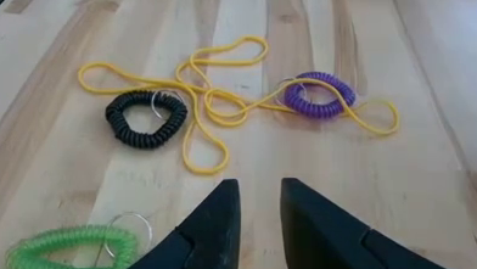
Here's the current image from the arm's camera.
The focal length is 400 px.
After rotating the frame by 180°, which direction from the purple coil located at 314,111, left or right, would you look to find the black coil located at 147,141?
right

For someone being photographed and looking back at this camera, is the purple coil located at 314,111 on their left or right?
left

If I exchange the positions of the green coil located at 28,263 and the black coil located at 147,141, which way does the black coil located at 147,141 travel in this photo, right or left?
left

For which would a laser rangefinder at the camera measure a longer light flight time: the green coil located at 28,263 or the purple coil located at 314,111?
the purple coil

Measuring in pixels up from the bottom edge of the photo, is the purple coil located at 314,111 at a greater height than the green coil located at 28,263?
yes

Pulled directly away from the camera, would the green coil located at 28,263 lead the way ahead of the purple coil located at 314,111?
no

